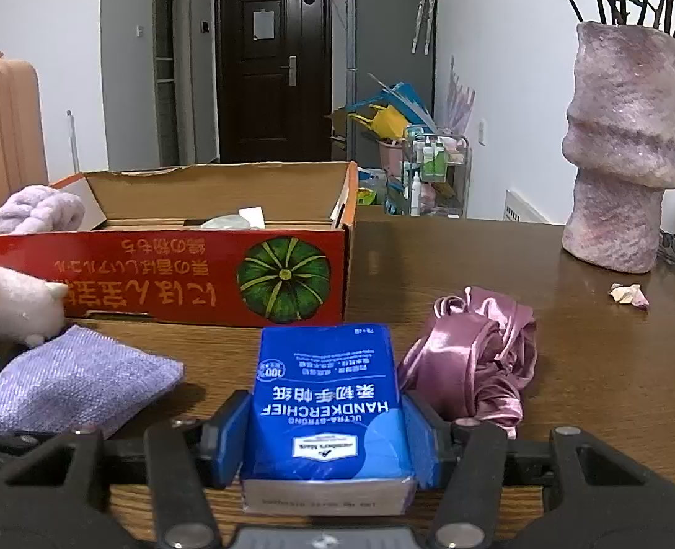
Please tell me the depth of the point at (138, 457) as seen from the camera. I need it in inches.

3.4 inches

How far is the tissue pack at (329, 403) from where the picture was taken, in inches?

5.5 inches

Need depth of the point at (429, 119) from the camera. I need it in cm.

212.9 centimeters

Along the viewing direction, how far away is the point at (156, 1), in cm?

305.7 centimeters

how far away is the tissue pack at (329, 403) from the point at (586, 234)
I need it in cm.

38.5 centimeters

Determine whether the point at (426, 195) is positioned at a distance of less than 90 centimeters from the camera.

no

